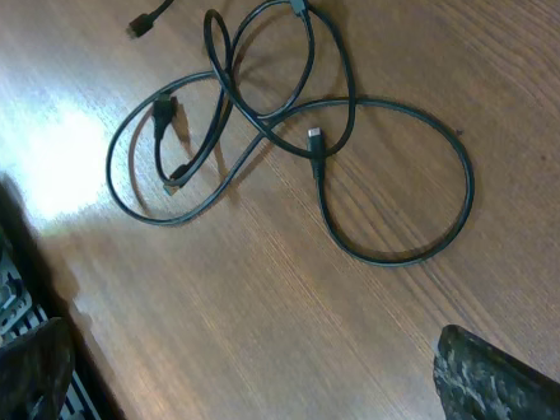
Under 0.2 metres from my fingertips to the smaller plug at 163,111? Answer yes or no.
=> no
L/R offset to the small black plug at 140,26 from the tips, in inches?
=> I'd say 5.2 inches left.
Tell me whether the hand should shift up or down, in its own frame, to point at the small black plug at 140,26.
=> Move up.
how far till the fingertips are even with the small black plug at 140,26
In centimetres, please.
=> The small black plug at 140,26: 42.1 centimetres.
